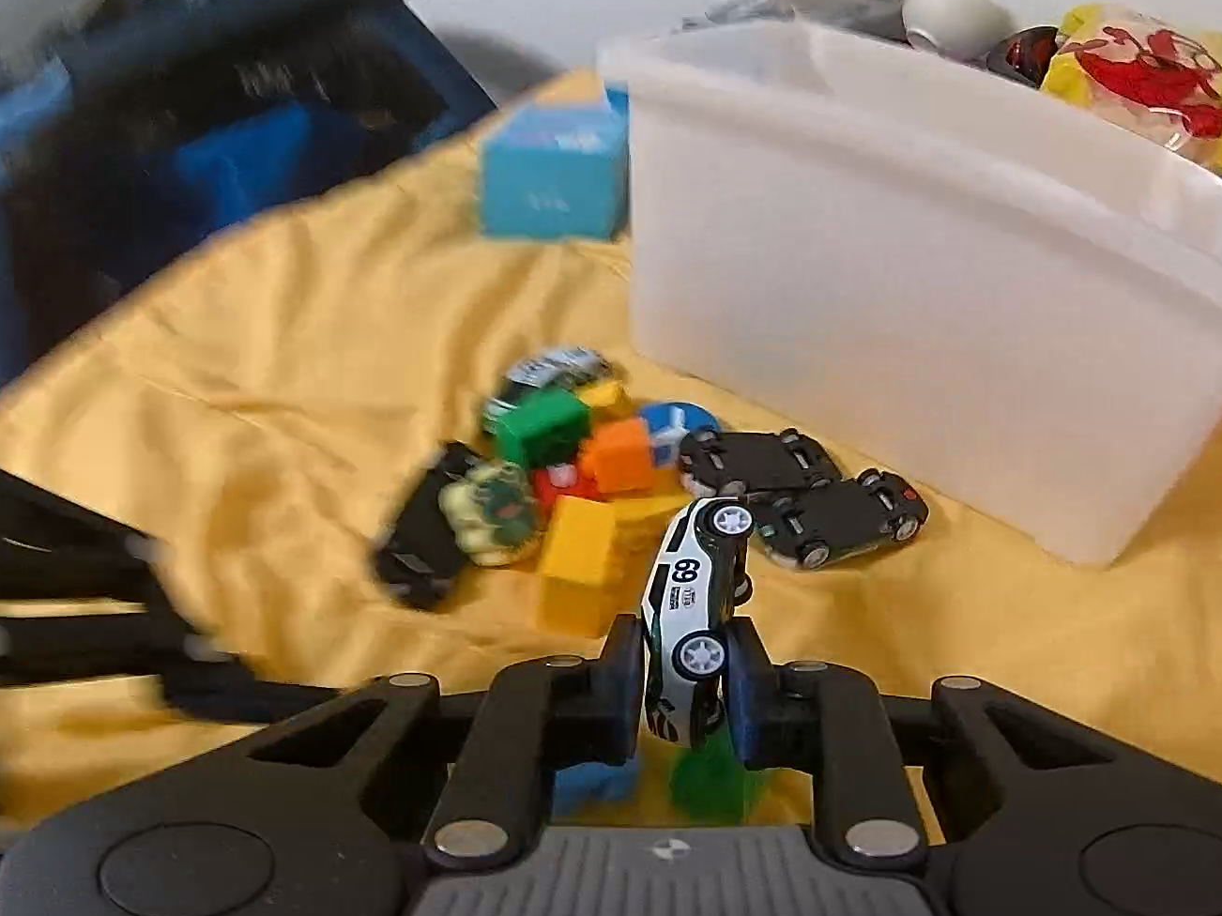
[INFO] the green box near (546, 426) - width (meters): 0.03
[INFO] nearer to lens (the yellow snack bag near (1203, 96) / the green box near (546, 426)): green box
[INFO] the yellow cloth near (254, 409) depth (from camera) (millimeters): 265
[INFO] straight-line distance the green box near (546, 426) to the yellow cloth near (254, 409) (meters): 0.14
